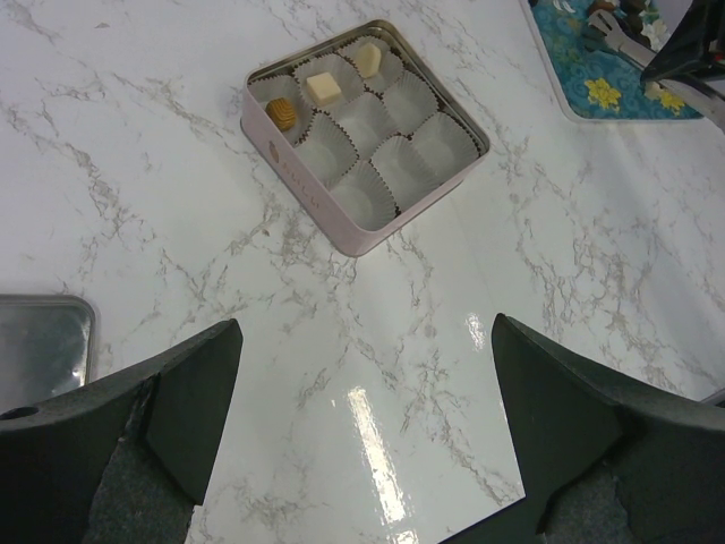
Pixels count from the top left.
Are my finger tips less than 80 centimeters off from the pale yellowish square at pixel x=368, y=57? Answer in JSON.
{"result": true}
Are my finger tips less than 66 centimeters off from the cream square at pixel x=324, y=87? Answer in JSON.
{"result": true}
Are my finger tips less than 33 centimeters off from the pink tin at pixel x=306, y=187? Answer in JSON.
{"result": true}
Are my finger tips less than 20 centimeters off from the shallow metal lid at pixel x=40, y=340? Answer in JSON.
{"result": false}
